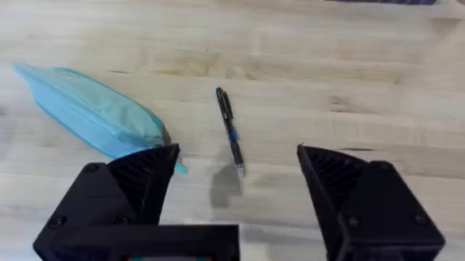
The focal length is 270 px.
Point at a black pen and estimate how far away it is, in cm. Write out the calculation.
Position in the image: (230, 130)
Opposite edges: (219, 87), (243, 175)
Size in pixels = sqrt((243 - 219)**2 + (175 - 87)**2) = 91 px
Real size ~ 14.5 cm
Depth = focal length * real size / size in pixels = 270 * 14.5 / 91 = 43.0 cm
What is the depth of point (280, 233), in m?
0.385
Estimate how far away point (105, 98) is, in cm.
36.2
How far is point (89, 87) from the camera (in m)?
0.375
